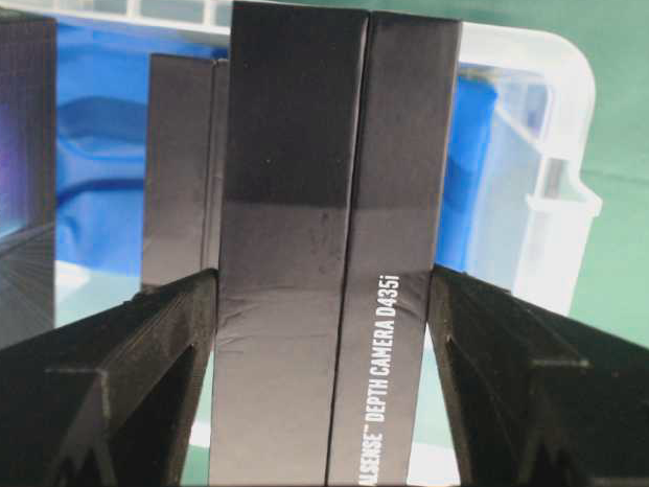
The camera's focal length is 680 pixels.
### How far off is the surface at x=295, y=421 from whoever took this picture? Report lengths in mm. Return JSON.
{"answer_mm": 161}

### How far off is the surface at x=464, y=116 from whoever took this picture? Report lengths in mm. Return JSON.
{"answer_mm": 371}

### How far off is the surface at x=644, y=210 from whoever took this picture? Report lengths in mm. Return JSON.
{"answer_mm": 403}

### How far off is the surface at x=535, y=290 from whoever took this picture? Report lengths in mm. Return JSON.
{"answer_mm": 266}

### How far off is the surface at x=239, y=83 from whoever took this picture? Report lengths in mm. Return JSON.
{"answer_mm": 139}

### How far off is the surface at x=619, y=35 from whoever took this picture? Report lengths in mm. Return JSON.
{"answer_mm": 382}

